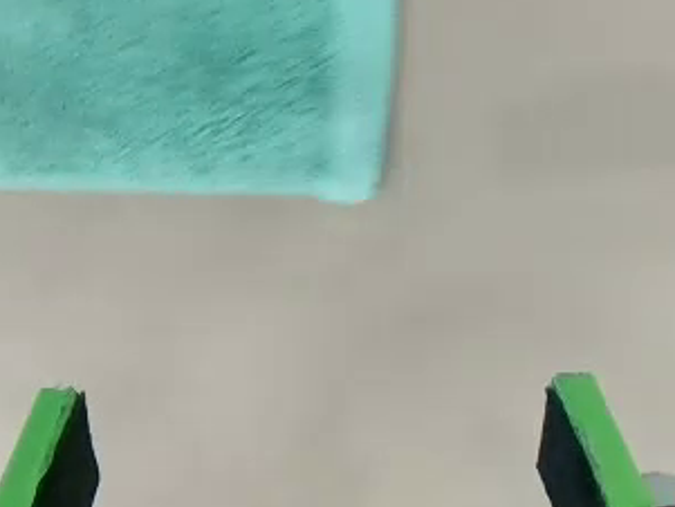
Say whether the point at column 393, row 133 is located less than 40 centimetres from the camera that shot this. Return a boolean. True
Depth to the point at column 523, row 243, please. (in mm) ~266 millimetres.
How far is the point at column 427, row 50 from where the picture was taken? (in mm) ~235 millimetres.
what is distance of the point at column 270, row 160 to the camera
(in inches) ~9.9 inches.
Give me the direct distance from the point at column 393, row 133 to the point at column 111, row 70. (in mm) ~90 millimetres.
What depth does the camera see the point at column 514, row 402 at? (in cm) ~30.0 centimetres.
